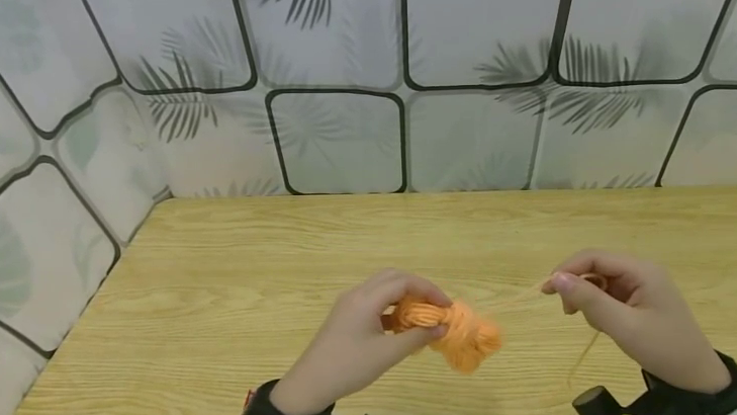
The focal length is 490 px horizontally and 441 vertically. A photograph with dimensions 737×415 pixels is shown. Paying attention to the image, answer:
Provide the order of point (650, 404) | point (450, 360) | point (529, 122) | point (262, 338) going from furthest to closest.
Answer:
point (529, 122)
point (262, 338)
point (450, 360)
point (650, 404)

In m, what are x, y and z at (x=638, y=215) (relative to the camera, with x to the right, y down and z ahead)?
(0.394, 0.014, 0.679)

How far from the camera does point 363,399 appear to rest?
492mm

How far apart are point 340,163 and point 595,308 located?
51.7 centimetres

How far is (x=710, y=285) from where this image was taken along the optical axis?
0.562 m

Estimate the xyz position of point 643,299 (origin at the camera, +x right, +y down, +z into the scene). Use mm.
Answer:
(166, 62, 279)

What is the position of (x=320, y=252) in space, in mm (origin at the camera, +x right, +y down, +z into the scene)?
(-64, 68, 665)

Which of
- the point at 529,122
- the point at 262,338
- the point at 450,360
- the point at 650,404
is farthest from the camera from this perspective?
the point at 529,122

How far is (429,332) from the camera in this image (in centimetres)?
34.3

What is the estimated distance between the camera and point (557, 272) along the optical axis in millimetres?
300

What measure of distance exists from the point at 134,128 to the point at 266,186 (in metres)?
0.203

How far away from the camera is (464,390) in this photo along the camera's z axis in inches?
19.07

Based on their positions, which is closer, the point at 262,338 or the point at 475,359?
the point at 475,359

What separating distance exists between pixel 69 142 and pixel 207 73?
0.615ft

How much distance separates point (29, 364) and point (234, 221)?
0.306 metres

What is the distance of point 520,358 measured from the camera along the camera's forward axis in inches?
20.23

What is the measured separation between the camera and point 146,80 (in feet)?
2.170

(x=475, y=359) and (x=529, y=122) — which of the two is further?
(x=529, y=122)

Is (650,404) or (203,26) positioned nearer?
(650,404)

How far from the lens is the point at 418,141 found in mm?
702

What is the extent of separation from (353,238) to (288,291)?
0.409 feet

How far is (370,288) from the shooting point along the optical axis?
13.09 inches

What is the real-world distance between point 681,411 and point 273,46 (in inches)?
23.73
